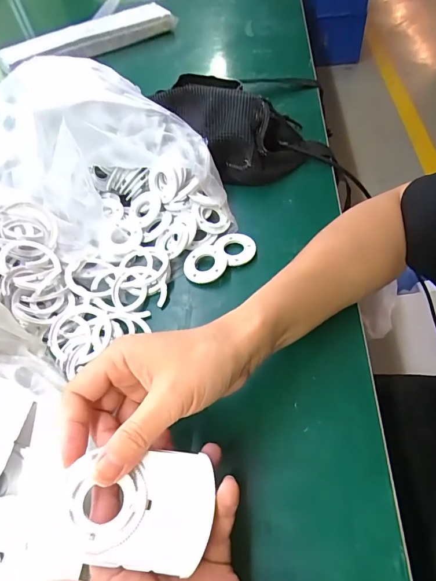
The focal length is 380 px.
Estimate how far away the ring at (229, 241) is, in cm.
40.1
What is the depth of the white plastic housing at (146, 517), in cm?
20.8
